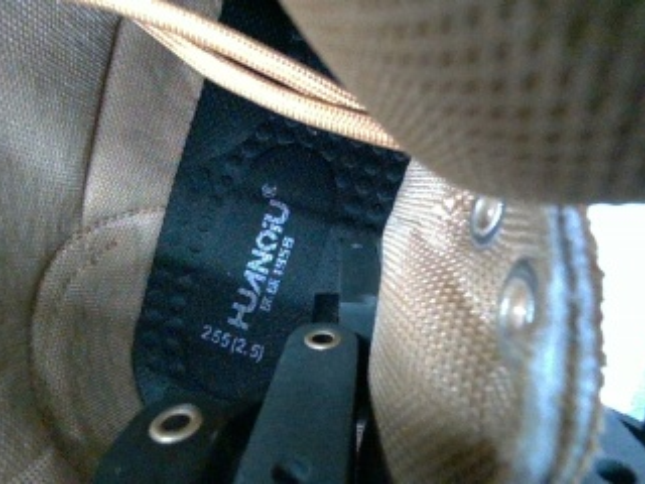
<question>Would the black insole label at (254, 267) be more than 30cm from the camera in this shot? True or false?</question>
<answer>False.</answer>
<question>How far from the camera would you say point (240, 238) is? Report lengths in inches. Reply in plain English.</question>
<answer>Point (240, 238) appears at a camera distance of 5.7in.</answer>
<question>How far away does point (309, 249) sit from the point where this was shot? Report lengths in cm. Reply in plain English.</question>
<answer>From the lens, point (309, 249) is about 14.0cm away.</answer>
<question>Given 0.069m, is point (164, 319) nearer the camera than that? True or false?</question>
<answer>False.</answer>
